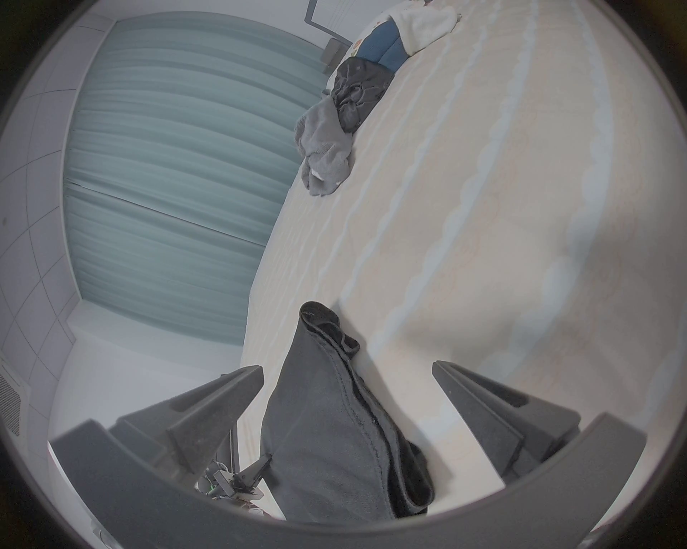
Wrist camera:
Prompt: How far does the point at <203, 379> lie from the point of view of this shot?
1) 188 cm
2) 377 cm
3) 94 cm
Response: 1

Prompt: Find the depth of the point at <287, 254>.
1) 19 cm
2) 54 cm
3) 32 cm
Response: 2

Prompt: What is the distance between the point at <218, 149> and the point at <287, 254>, measured point to point?
1) 63 cm
2) 31 cm
3) 127 cm
Response: 3

Prompt: Under 30 cm from the camera, the point at <283, 245>?
1) No
2) Yes
Response: 1

Prompt: Determine whether the point at <218, 149> is positioned at a distance of less than 50 cm from the camera.
1) No
2) Yes
Response: 1

